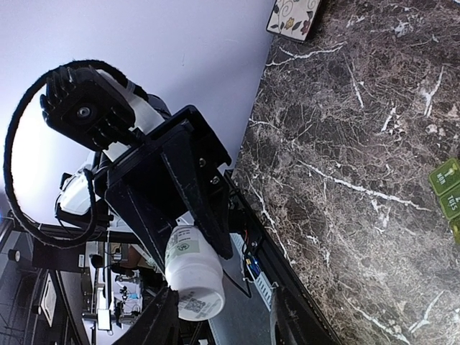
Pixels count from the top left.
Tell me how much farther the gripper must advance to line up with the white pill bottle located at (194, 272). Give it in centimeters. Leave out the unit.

1.2

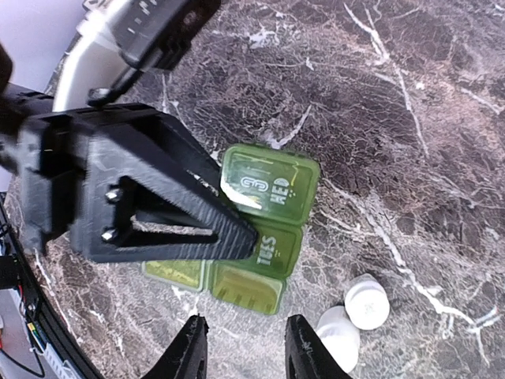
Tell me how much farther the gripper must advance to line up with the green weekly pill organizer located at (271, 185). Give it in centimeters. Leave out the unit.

3.8

